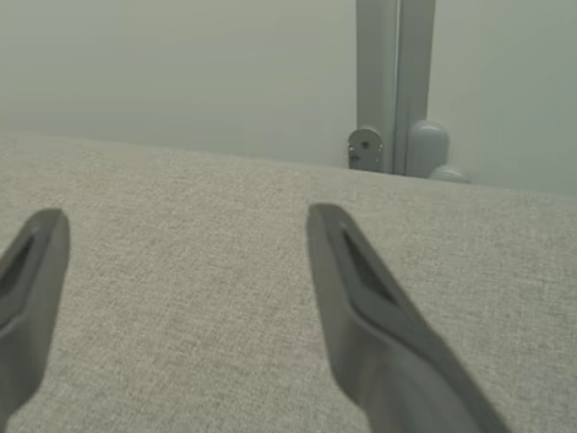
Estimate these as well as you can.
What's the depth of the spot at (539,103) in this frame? Approximately 0.608 meters
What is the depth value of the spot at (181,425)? Approximately 0.207 meters
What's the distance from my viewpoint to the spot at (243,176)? Approximately 0.361 meters
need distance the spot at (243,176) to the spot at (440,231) Approximately 0.115 meters
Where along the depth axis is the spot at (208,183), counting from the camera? Approximately 0.351 meters
